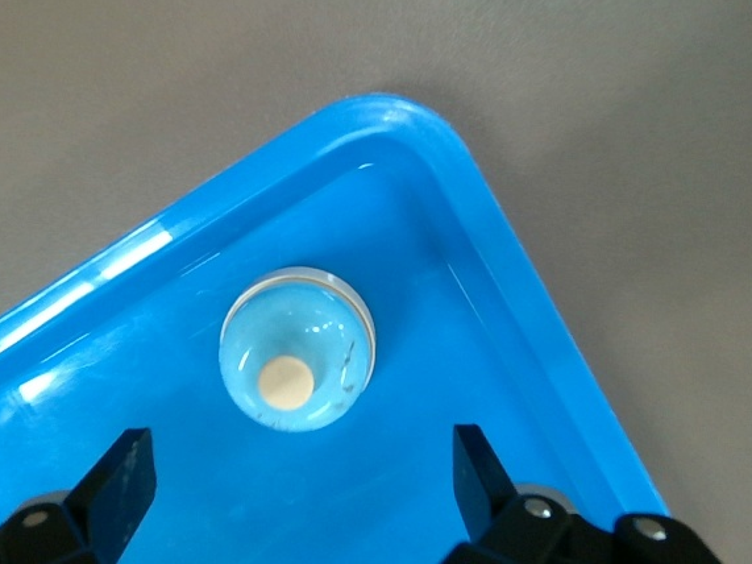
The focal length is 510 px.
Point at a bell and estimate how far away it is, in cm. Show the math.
Position in the image: (298, 349)
Endpoints: (297, 266), (297, 431)
Span in the image = 431 − 266 = 165 px
True span ≈ 6.4 cm
Distance = focal length × true span ÷ span in the image = 510 × 6.4 ÷ 165 = 19.8 cm
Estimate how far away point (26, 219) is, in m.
0.22
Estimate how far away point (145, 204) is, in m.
0.22
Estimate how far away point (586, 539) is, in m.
0.10
